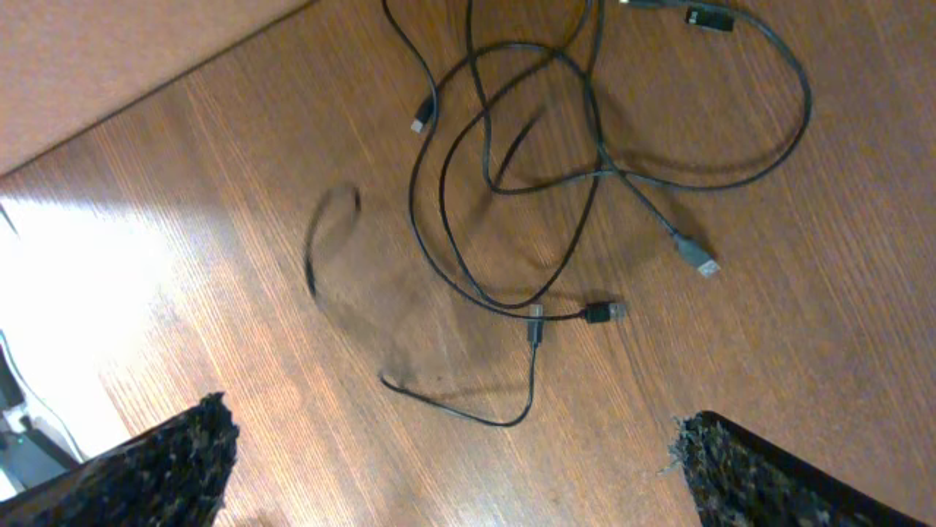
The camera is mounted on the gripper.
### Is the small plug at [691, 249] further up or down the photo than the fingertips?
up

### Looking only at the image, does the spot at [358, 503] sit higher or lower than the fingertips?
lower

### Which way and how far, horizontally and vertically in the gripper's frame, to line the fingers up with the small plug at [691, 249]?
16.9 cm to the right, then 7.6 cm down

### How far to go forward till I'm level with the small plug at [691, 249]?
25.8 cm

